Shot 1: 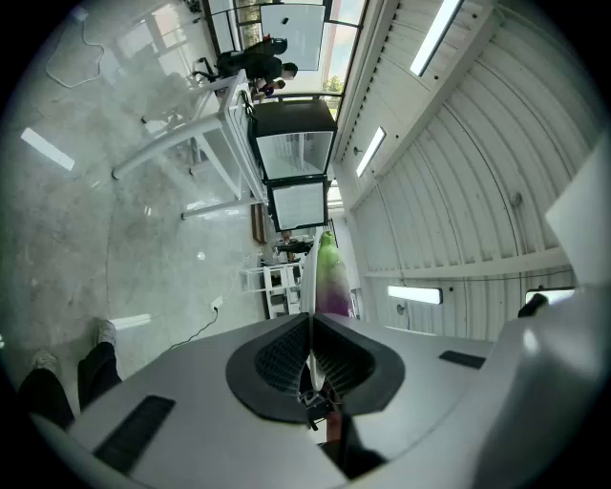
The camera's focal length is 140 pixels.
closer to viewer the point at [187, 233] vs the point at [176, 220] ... the point at [176, 220]
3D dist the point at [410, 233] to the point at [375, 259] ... 1.4 m
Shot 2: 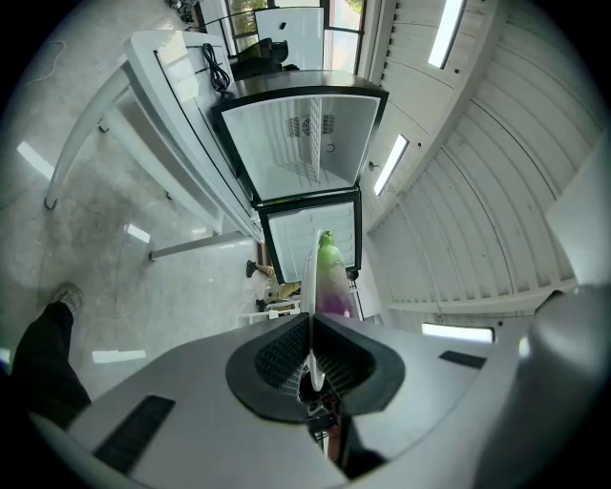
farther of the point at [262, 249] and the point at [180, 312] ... the point at [262, 249]
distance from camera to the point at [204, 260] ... 1.2 m
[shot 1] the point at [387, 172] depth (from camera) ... 2.5 m
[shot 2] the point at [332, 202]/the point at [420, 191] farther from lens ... the point at [420, 191]
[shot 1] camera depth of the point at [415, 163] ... 1.8 m
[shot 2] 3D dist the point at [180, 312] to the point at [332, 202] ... 1.3 m
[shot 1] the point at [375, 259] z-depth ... 3.5 m
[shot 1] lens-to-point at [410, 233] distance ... 2.2 m
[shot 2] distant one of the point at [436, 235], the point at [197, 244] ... the point at [436, 235]
